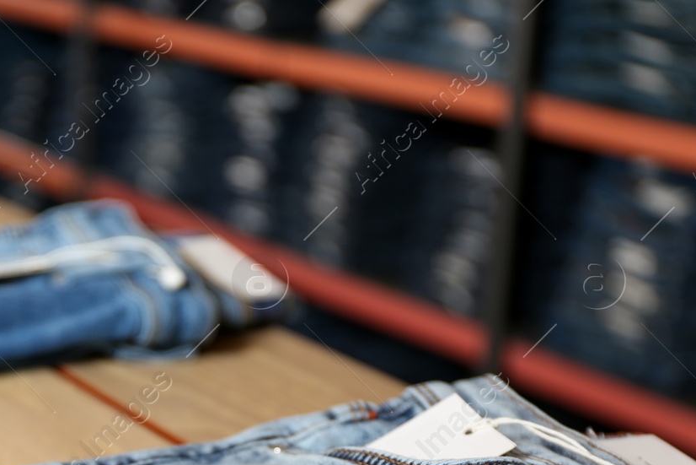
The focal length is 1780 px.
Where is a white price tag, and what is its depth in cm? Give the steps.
Position in the image: (444, 435)
Edges: (368, 445), (516, 445)
Size in the image = 516 - 368 = 148 px
Physical size ≈ 5.5 cm
Depth = focal length × physical size / size in the image = 1780 × 5.5 / 148 = 66.1 cm
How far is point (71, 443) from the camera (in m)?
0.745
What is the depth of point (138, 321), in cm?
80.8
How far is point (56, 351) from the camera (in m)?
0.804
